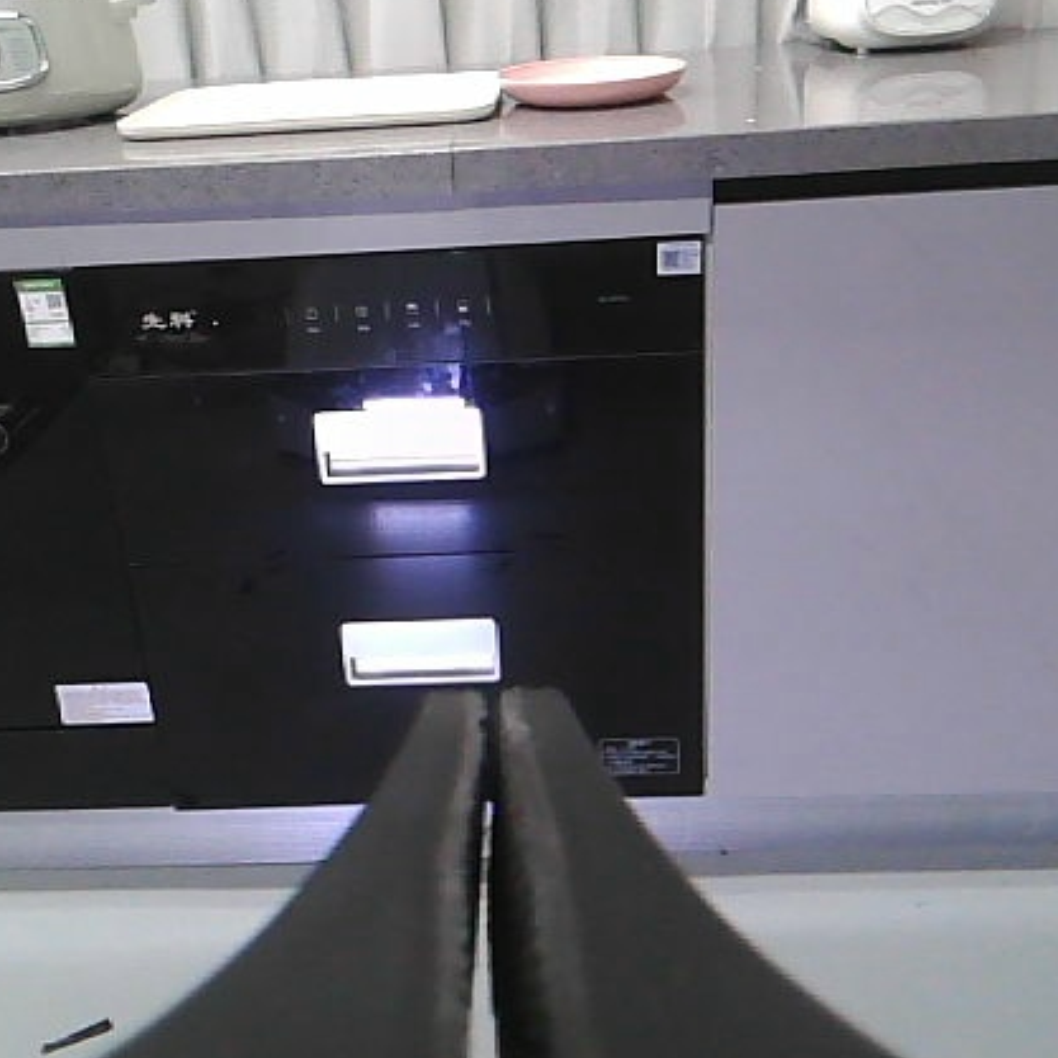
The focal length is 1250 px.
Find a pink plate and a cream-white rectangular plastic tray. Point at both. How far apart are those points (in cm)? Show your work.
Pink plate: pixel (526, 79), depth ≈ 132.1 cm
Cream-white rectangular plastic tray: pixel (412, 97), depth ≈ 129.3 cm
Difference across the image ≈ 12.1 cm
Depth difference = 132.1 - 129.3 = 2.8 cm
Distance = √(difference across the image² + depth difference²) = √(12.1² + 2.8²) = 12.4 cm
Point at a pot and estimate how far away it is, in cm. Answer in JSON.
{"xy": [29, 52], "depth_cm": 126.2}
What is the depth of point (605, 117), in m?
1.173
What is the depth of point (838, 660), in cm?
129.4
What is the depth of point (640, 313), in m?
1.148
